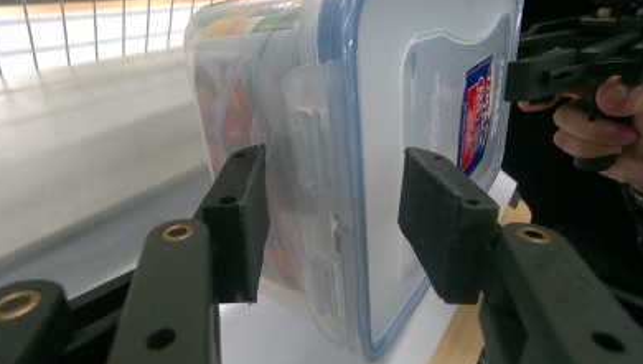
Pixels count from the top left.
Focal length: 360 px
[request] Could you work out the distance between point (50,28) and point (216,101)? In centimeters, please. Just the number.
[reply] 33.0
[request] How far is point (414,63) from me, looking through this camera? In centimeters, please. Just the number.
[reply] 13.8
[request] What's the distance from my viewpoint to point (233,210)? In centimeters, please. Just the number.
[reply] 8.0
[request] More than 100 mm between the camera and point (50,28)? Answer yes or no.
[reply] yes
